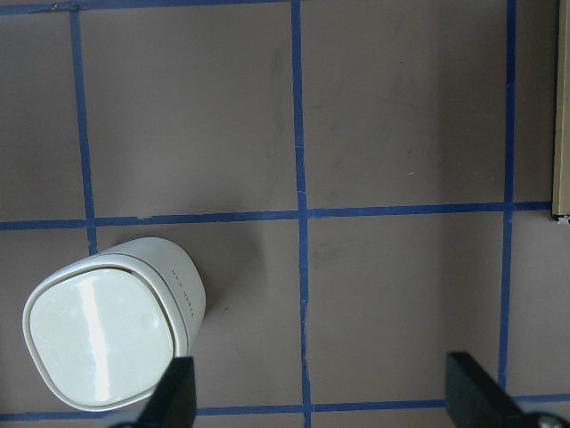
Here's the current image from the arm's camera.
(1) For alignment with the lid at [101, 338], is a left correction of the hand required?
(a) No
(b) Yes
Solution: b
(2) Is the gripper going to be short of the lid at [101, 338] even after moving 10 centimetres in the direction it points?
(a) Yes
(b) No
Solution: a
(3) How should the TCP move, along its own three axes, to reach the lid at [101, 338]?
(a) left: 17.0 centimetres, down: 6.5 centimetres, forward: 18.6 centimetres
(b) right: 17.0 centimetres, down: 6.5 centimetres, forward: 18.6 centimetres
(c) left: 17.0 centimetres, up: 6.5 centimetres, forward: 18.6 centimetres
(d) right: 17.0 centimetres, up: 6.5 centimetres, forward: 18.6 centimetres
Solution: a
